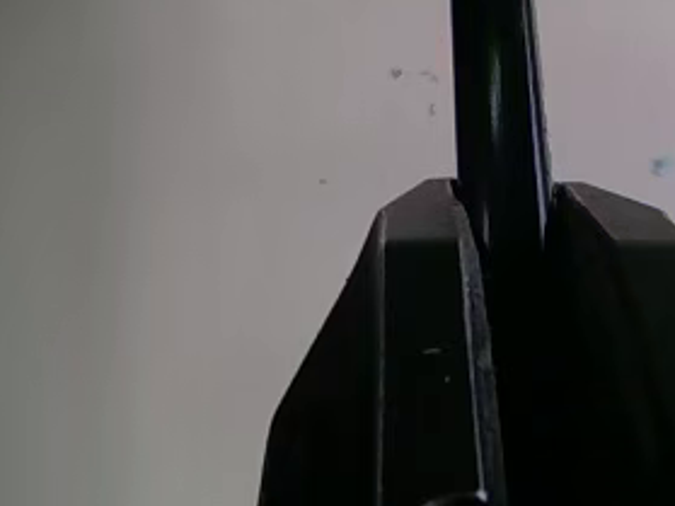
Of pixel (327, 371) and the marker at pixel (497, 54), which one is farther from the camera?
the marker at pixel (497, 54)
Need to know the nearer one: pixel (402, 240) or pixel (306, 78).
pixel (402, 240)
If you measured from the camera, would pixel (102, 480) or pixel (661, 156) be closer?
pixel (102, 480)
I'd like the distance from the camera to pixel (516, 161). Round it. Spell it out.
nine centimetres
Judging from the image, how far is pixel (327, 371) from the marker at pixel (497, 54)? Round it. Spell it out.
four centimetres
